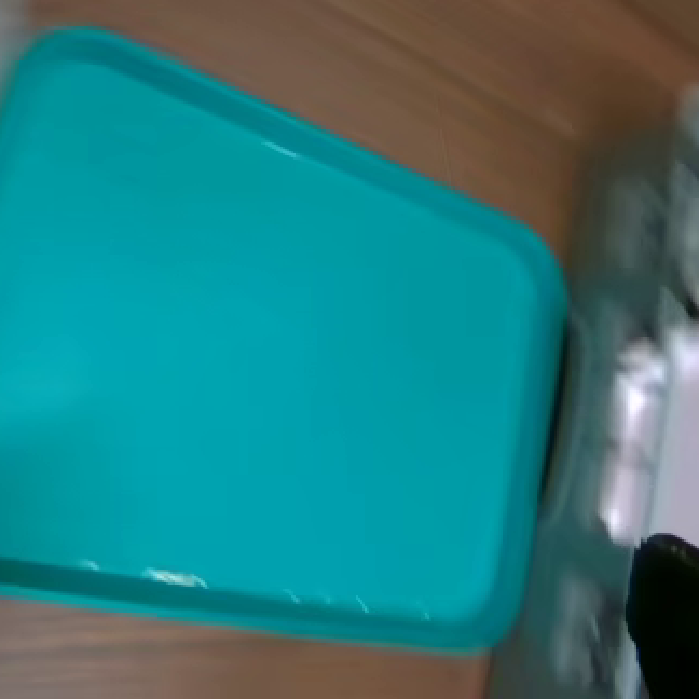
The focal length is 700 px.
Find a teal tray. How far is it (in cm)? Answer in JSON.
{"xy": [216, 430], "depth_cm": 41.6}
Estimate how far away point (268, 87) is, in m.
0.459
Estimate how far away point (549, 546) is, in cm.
48.5
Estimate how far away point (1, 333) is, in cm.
36.7
